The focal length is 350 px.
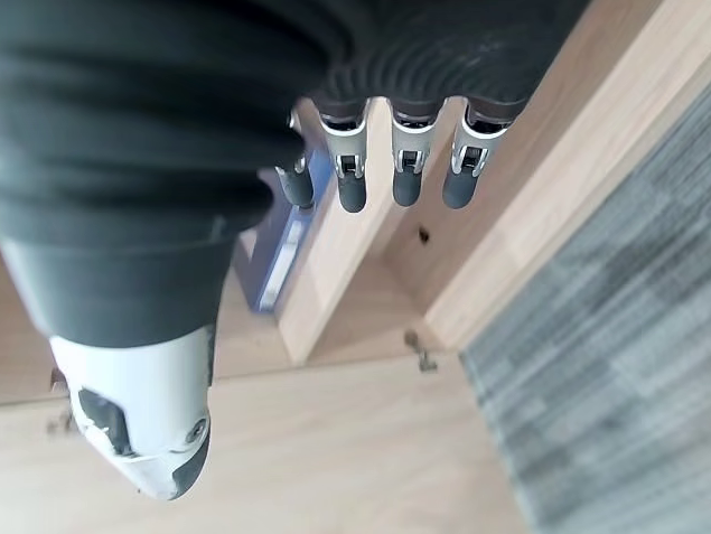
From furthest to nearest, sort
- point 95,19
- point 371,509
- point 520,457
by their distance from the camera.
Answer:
point 520,457 > point 371,509 > point 95,19

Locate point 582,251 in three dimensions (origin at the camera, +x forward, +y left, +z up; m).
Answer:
(0.666, -0.408, 0.027)

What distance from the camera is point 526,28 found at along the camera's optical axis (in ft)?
0.226

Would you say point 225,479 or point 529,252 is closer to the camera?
point 225,479

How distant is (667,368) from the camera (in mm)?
563

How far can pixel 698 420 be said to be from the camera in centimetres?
53.1

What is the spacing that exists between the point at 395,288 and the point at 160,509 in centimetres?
61.8

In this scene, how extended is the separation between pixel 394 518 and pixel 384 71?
584 mm

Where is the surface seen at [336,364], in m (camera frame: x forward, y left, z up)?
(0.581, 0.032, -0.162)

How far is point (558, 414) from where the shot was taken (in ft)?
2.219

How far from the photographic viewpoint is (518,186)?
697 mm

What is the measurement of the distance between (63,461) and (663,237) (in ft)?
2.753

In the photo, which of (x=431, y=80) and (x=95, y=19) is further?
(x=431, y=80)

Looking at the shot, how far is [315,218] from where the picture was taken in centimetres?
51.9

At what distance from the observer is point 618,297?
0.621 metres

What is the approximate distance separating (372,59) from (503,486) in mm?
793

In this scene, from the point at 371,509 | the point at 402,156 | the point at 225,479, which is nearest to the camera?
the point at 402,156

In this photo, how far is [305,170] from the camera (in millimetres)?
168

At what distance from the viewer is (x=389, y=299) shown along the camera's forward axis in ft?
2.621

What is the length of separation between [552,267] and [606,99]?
0.941ft

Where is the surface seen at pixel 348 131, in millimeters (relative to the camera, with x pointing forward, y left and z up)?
(134, 3, 50)

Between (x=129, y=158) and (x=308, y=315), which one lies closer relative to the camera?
(x=129, y=158)

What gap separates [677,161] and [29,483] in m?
0.911
